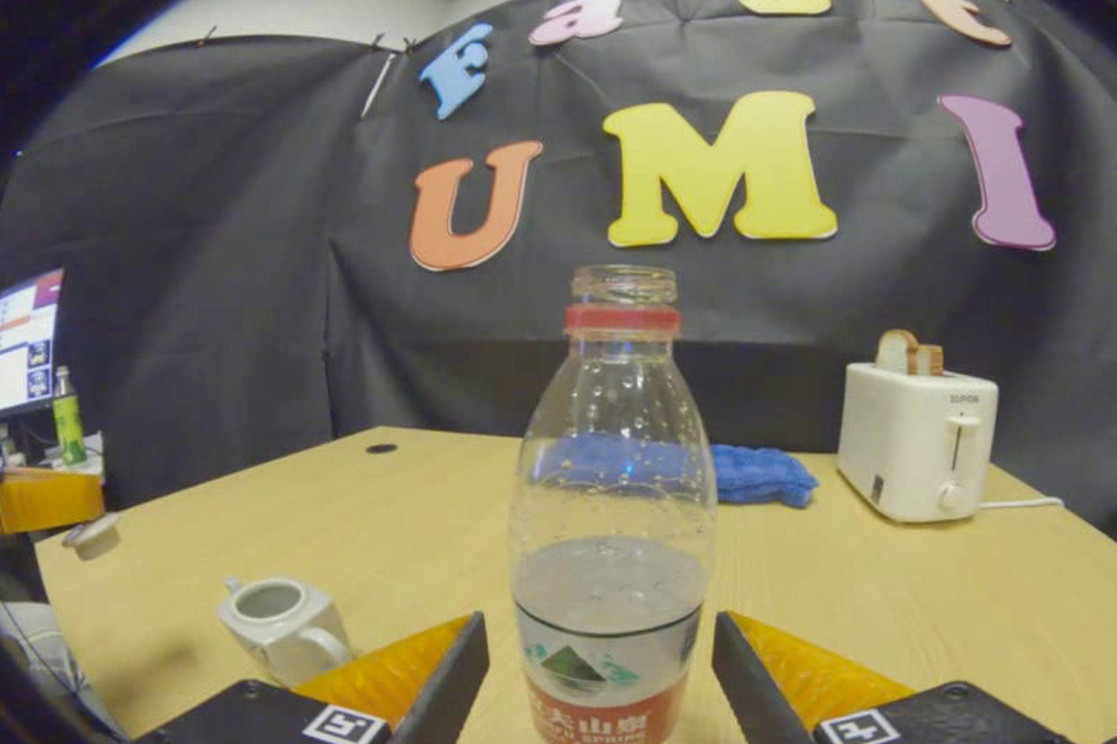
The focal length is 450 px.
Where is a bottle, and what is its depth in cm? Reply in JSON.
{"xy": [614, 497], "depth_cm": 11.0}
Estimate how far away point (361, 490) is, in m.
0.53
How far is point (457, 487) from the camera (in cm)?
55.0
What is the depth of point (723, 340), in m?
0.62
